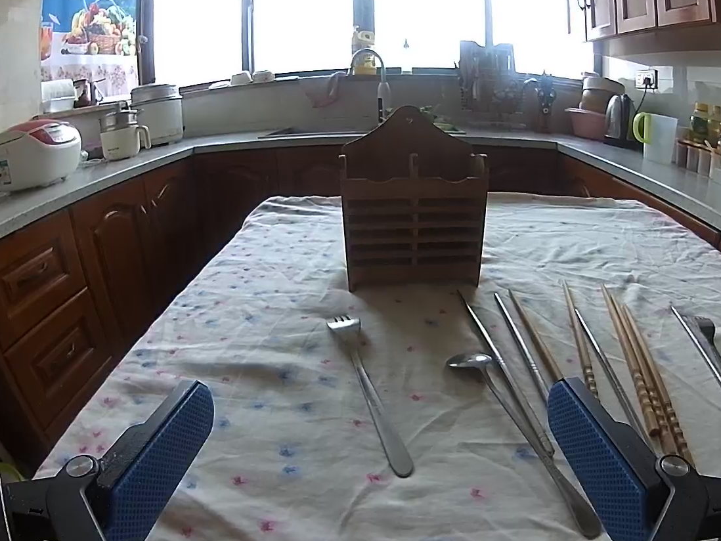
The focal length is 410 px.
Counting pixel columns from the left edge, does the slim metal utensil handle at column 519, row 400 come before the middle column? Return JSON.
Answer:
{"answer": "no"}
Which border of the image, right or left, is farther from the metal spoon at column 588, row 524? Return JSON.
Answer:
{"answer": "left"}
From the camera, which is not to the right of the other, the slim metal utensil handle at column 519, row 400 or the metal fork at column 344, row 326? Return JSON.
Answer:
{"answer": "the metal fork"}
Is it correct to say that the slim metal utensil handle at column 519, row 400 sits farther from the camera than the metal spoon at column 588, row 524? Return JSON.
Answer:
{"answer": "yes"}
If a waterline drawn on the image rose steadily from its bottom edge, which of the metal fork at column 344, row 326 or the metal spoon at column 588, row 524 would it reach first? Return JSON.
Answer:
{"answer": "the metal spoon"}
